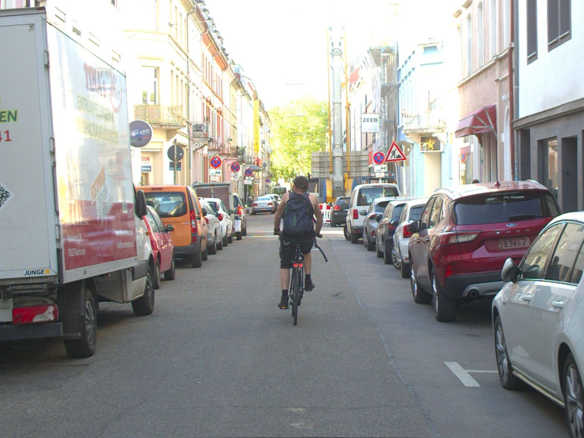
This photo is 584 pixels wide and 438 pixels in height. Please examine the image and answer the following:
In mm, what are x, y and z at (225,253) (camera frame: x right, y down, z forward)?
(-1719, 877, 32285)

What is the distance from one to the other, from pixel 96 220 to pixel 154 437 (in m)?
4.48

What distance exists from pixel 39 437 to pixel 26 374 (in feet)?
11.4

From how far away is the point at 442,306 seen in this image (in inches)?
598

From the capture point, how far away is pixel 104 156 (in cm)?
1276

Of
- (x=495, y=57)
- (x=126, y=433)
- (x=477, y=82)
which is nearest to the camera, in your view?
(x=126, y=433)

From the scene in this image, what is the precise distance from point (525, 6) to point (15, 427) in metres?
25.3

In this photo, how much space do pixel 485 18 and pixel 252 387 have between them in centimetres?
3164

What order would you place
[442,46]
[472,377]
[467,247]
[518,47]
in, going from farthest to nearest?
1. [442,46]
2. [518,47]
3. [467,247]
4. [472,377]

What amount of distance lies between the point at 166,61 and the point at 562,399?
173 feet

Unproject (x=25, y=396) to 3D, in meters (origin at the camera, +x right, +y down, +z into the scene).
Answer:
(-2.17, 1.44, 10.24)

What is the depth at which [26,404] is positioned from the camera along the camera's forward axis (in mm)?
9642

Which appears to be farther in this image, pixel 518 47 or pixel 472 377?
pixel 518 47

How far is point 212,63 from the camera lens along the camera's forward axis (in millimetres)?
79368

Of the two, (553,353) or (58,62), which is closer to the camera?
(553,353)

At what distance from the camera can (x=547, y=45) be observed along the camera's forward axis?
97.9 feet

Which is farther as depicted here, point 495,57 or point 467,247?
point 495,57

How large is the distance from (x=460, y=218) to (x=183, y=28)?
4885cm

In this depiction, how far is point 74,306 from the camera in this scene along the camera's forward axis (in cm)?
1205

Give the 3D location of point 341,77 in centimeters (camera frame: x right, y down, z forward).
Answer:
(268, -767, 6837)

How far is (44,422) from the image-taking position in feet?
28.9

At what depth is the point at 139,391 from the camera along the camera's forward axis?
10244 mm

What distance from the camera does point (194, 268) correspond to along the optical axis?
26.4 m
